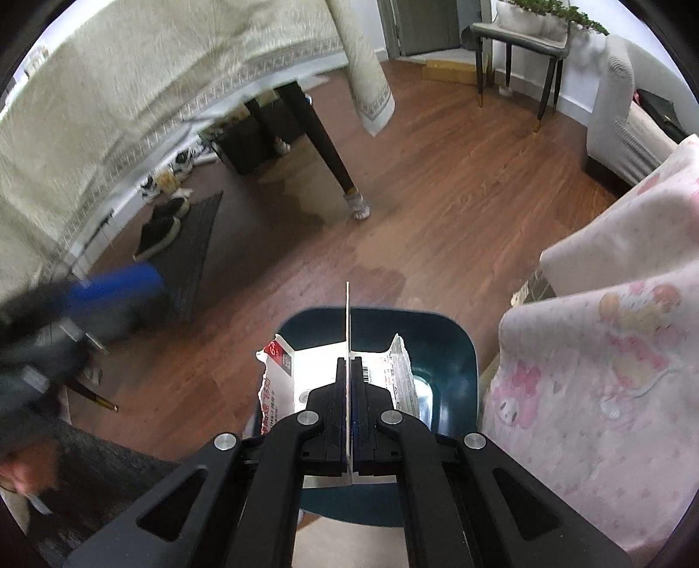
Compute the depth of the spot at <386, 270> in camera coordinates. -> The camera is 62.6cm from the spot at <386, 270>.
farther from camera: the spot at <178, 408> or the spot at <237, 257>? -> the spot at <237, 257>
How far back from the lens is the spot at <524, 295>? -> The depth is 29.4cm.
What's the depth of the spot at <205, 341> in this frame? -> About 64.6cm.
